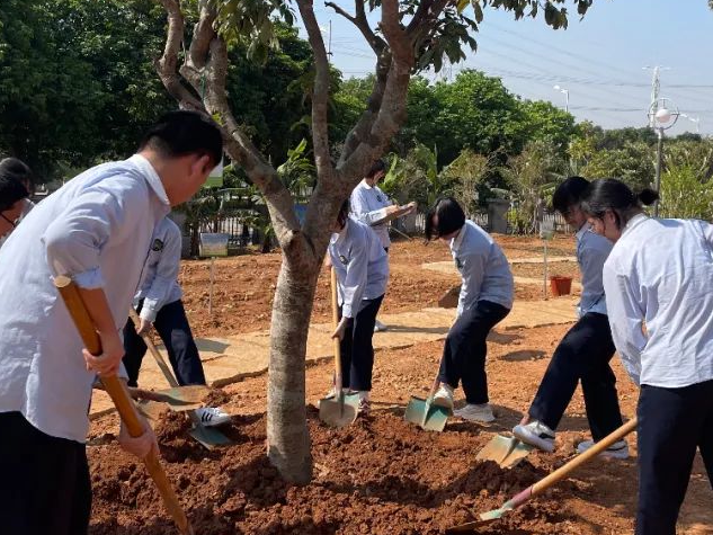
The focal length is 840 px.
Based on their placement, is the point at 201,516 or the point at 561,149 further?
the point at 561,149

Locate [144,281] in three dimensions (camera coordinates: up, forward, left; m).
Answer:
(-0.08, 5.35, 1.30)

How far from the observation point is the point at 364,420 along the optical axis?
5055 mm

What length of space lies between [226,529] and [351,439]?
1.17 m

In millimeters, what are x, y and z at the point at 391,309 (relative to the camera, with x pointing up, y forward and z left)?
(-515, 10529, -445)

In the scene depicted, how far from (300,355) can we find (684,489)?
1756mm

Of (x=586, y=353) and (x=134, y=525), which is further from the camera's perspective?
(x=586, y=353)

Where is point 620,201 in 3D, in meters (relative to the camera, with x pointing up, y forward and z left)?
(0.28, 3.47, -1.11)

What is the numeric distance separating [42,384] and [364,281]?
10.9 feet

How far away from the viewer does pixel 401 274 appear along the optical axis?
14.0 meters

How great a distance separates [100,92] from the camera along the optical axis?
64.8ft

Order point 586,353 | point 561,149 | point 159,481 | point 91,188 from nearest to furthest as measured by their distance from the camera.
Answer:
point 91,188, point 159,481, point 586,353, point 561,149

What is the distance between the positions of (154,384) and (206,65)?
3.35 meters

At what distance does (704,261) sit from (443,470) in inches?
70.3

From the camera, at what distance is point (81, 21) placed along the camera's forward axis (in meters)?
21.3

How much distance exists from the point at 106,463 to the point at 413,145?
24.6m

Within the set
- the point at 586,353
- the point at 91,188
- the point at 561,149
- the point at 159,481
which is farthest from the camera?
the point at 561,149

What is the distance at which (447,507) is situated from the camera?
3.82 metres

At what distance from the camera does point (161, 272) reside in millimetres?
5396

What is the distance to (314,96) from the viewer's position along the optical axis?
387 centimetres

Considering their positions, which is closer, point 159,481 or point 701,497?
point 159,481

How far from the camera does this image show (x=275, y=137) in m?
23.2

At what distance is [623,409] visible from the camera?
5898 millimetres
